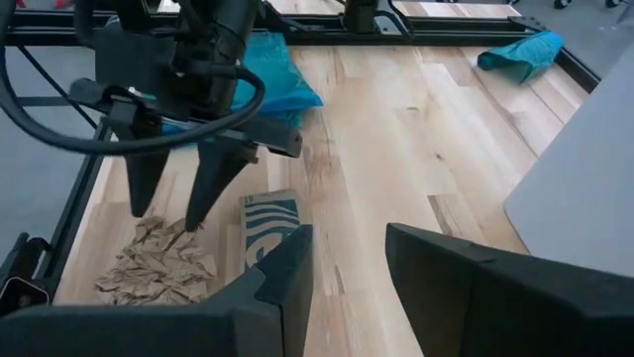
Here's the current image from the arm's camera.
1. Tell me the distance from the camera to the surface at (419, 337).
8.2 centimetres.
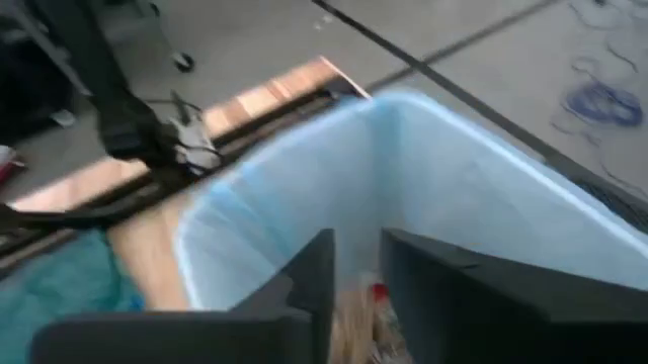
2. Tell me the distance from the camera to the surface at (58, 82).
209.9 centimetres.
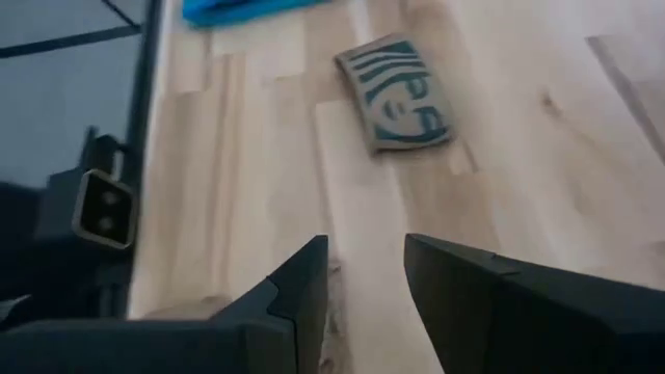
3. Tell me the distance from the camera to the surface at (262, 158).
25.3 centimetres.
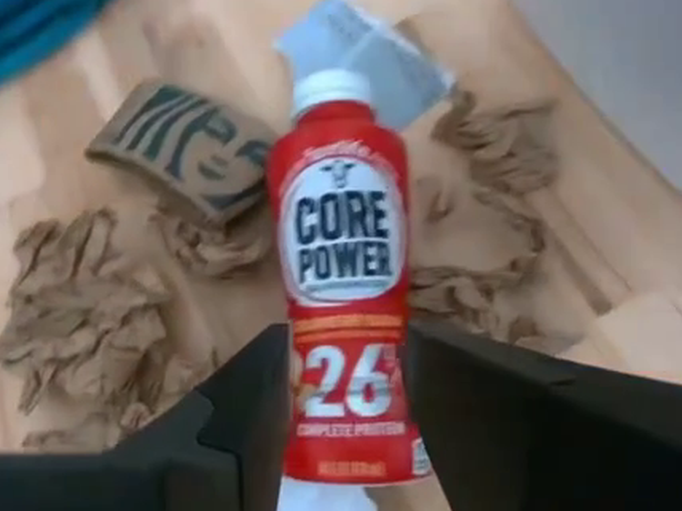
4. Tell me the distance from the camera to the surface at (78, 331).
24.9 centimetres.
